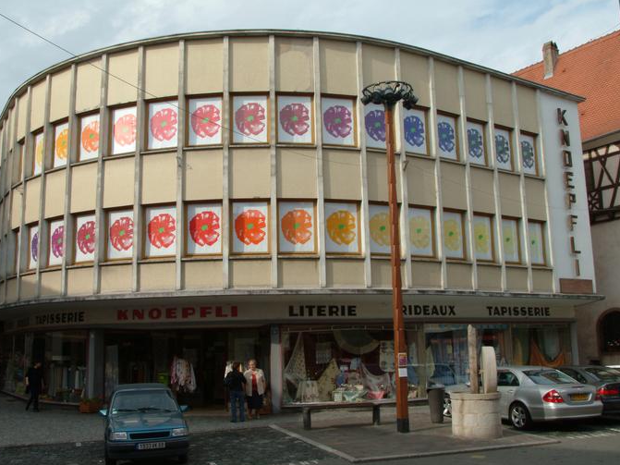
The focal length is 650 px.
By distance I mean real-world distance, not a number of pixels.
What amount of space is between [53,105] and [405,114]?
1186cm

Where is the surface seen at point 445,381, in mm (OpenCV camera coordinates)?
(4579, 5018, 21873)

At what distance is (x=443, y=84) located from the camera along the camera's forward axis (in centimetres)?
2212

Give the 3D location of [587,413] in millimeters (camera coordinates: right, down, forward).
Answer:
(6338, 4142, 14899)

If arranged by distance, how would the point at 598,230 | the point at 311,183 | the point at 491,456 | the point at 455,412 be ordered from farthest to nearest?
the point at 598,230, the point at 311,183, the point at 455,412, the point at 491,456

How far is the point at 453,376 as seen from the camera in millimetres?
22035

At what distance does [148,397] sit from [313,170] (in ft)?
29.2

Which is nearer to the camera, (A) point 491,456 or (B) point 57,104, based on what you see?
(A) point 491,456

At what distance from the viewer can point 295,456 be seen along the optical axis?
12.6m

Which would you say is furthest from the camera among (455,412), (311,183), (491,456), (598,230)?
(598,230)

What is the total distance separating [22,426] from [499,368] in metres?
12.9

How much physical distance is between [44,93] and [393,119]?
39.3ft

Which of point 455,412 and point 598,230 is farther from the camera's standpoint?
point 598,230

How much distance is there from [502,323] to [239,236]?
34.9ft

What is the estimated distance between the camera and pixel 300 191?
63.3 feet

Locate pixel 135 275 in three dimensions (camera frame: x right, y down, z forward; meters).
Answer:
(-5.13, 1.27, 18.84)

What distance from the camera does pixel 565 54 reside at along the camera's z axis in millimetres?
34811

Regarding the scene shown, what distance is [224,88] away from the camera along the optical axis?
1957 cm

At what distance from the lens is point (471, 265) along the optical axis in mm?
21430

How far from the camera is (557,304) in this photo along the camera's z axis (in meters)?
24.7

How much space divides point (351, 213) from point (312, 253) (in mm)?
1820

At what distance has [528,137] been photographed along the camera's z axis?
24.5 metres

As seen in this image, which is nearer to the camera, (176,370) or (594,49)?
(176,370)
